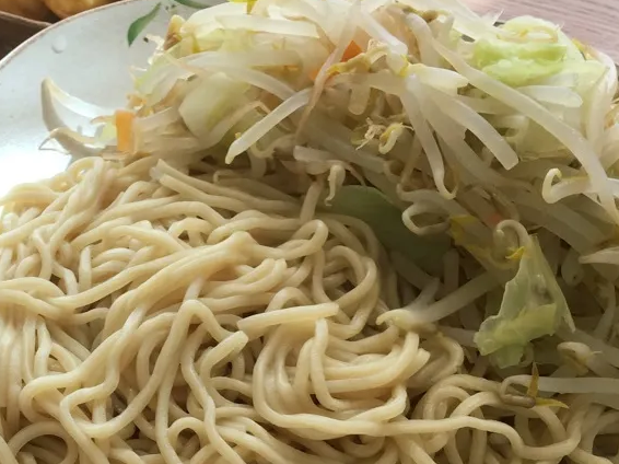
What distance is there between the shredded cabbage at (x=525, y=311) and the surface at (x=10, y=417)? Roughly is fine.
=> 16 centimeters
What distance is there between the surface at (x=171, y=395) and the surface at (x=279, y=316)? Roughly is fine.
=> 4 centimeters
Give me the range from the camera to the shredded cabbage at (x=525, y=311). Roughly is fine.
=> 43 centimeters
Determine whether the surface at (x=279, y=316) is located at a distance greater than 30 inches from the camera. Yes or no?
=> No
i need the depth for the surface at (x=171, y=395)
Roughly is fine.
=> 44 centimeters
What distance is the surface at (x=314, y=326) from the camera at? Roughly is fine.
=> 44 centimeters
